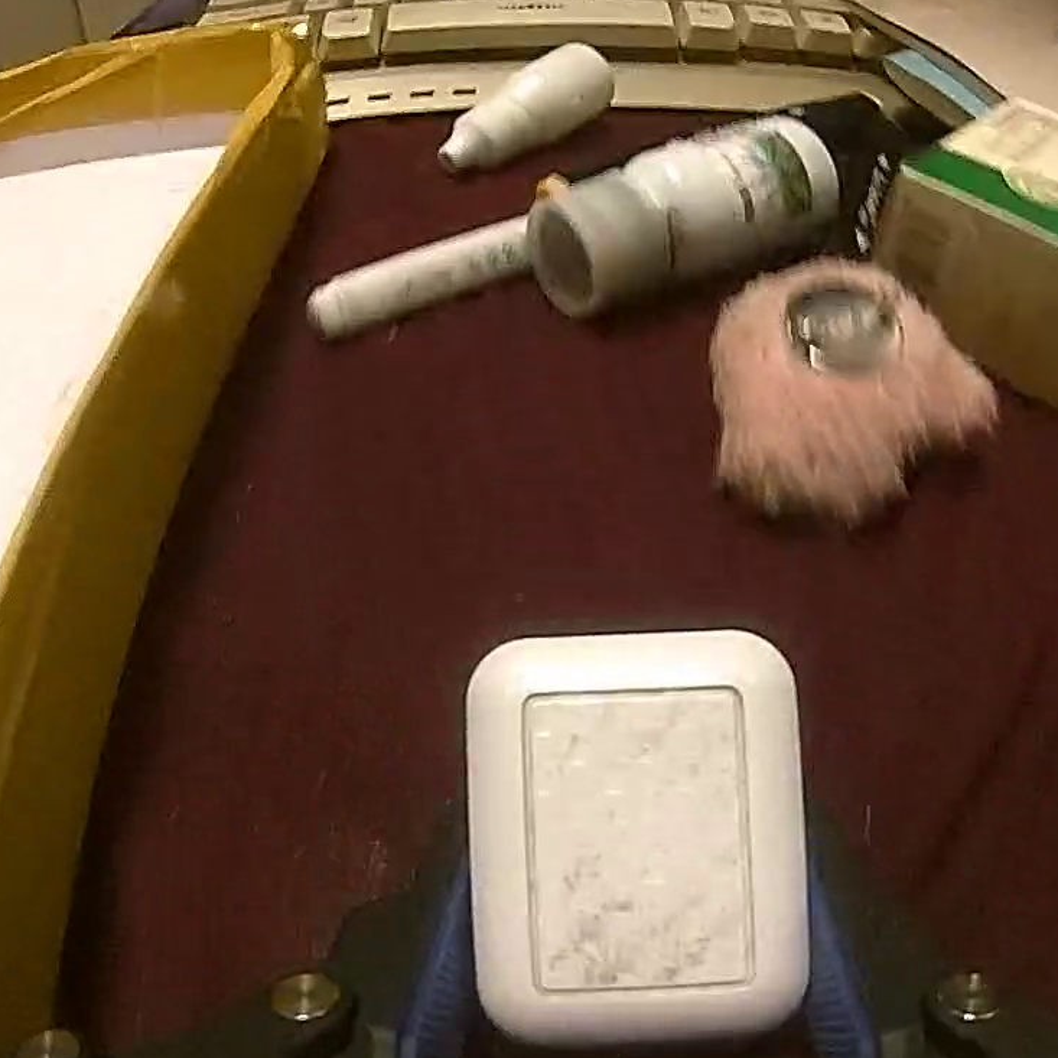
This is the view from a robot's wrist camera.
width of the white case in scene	3.9 centimetres
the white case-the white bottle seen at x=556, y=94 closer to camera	the white case
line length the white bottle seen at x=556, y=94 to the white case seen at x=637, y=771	22.8 centimetres
